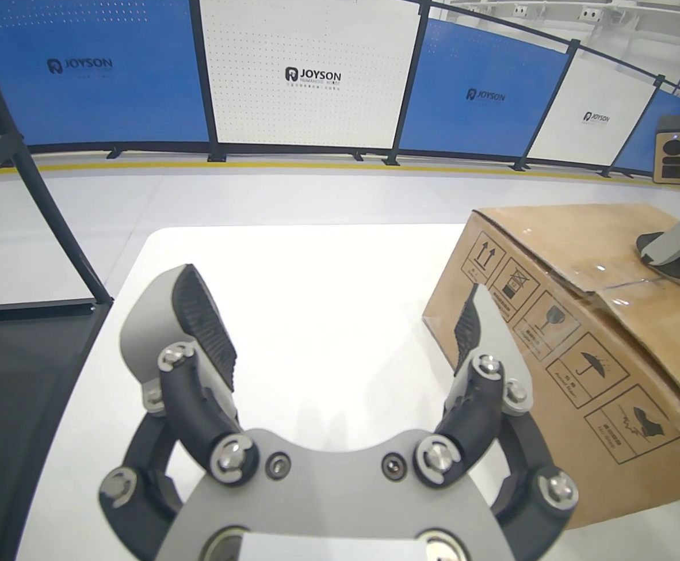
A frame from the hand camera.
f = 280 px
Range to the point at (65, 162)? 1.80 m
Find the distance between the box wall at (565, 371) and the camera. 0.18 m
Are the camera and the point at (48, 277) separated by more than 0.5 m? yes
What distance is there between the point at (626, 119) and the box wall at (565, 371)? 4.15 m
